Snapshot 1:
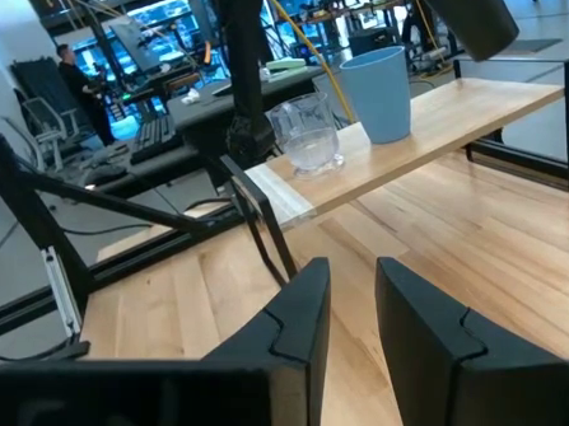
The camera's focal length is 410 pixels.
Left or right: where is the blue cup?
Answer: Right
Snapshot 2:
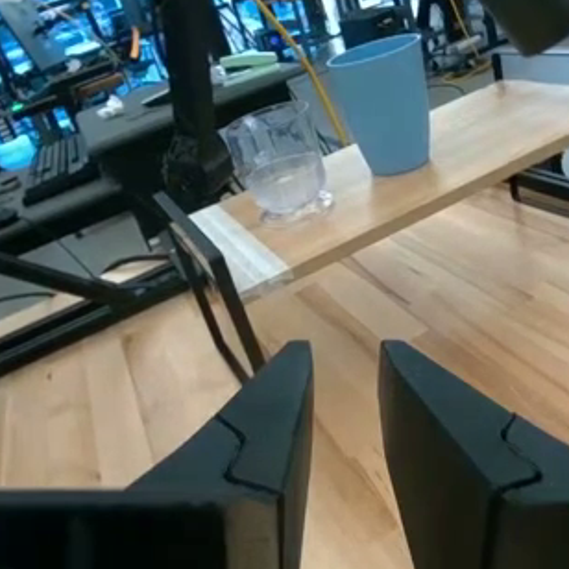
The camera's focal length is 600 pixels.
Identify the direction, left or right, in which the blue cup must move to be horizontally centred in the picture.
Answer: Left
